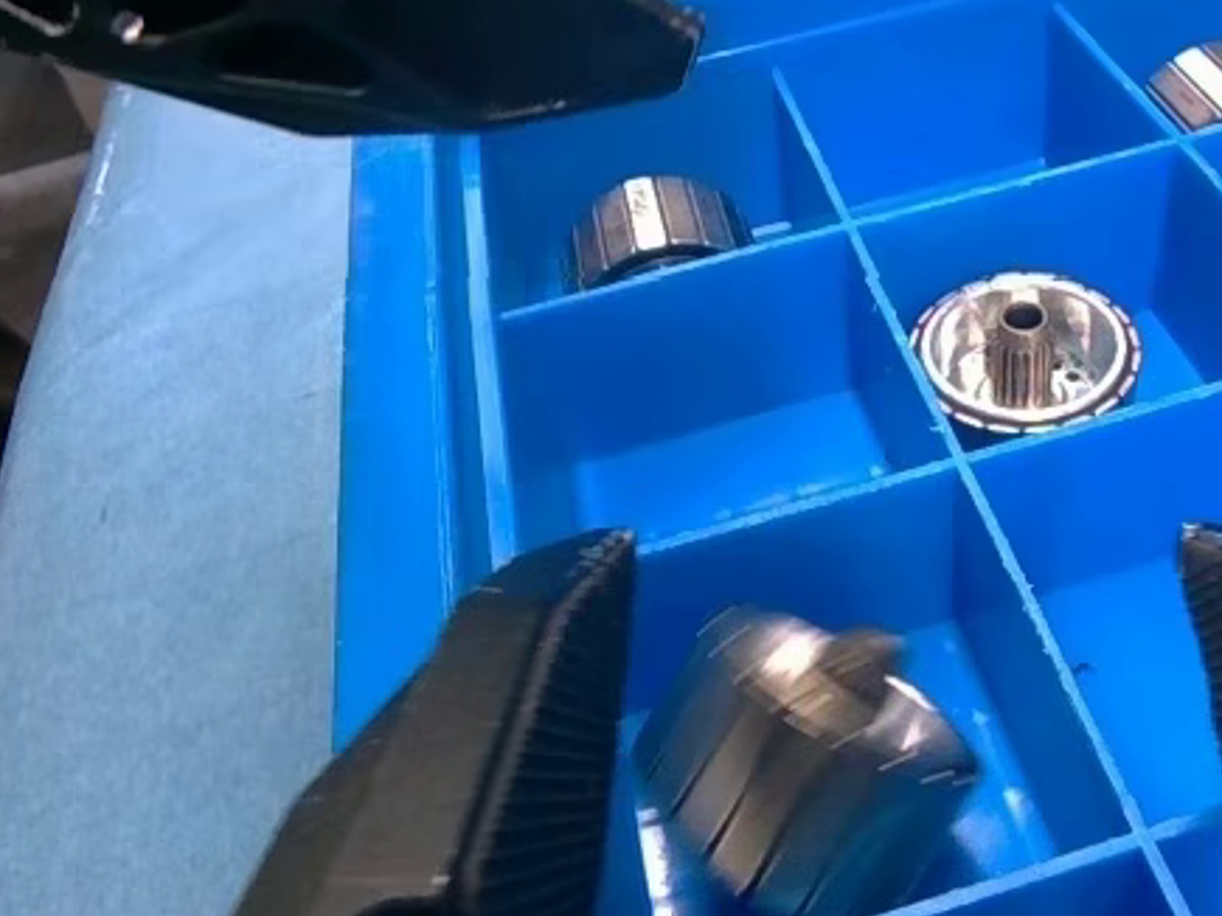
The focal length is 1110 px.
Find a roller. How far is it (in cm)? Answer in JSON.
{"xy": [802, 734], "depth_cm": 12.4}
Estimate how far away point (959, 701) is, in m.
0.16
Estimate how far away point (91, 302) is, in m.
0.26
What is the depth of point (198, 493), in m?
0.21
